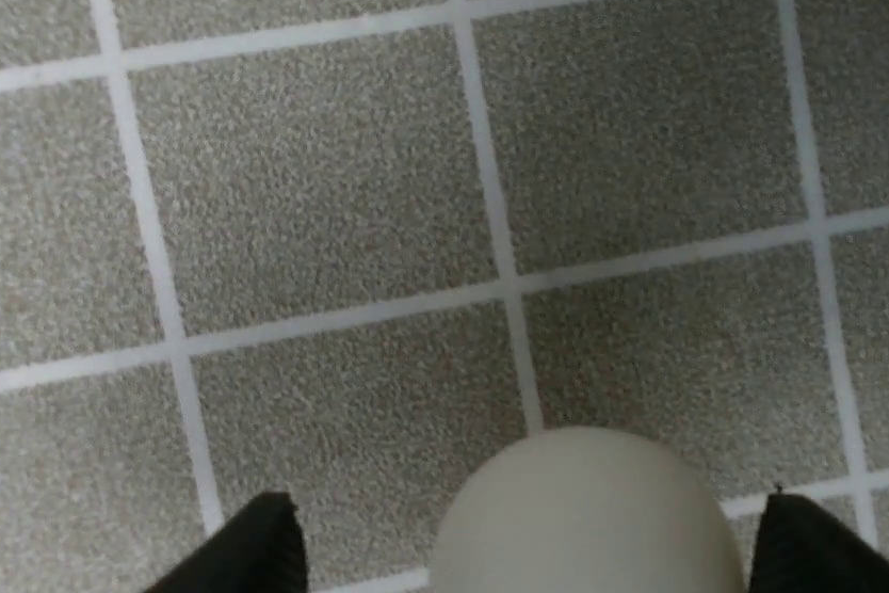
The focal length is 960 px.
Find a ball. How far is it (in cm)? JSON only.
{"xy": [586, 590], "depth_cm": 11.0}
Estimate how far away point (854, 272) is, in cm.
14.7
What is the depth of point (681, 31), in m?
0.14
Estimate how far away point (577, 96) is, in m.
0.14
